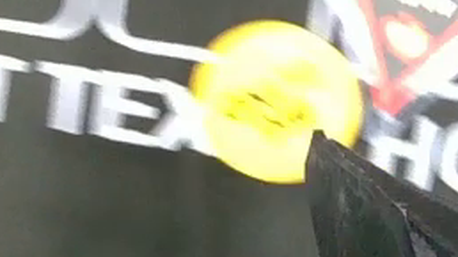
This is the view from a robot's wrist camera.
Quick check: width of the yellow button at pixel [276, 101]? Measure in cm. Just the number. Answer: 5.3
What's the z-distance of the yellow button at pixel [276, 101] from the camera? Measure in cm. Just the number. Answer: 22.7
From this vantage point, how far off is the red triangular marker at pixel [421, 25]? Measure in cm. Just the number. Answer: 22.5
